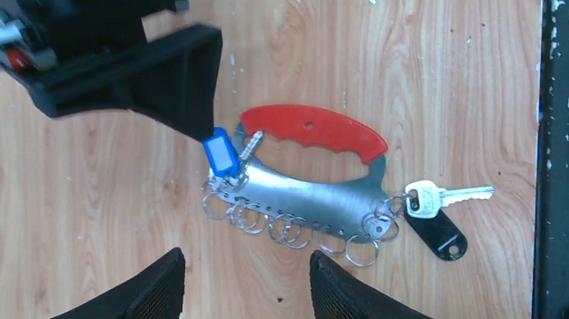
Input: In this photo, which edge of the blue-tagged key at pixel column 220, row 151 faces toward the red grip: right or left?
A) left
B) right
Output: B
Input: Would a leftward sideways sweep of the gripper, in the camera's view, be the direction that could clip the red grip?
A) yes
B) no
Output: B
